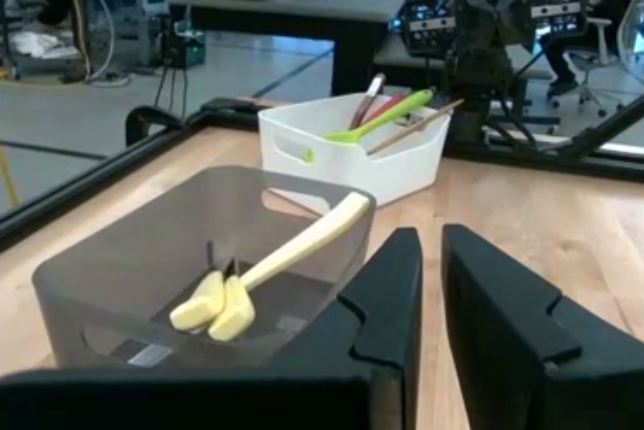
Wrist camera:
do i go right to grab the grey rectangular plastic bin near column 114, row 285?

Nope.

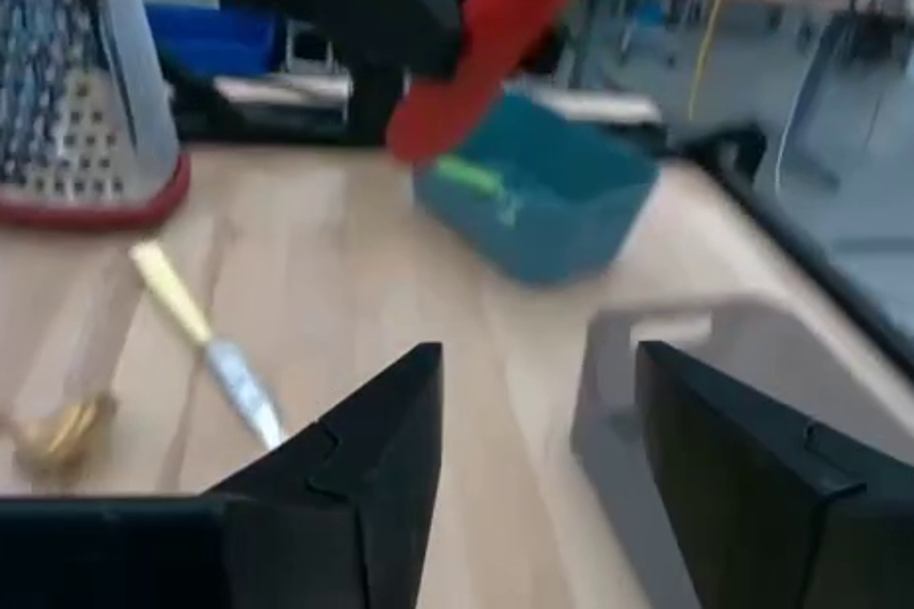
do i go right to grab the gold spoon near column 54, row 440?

Nope.

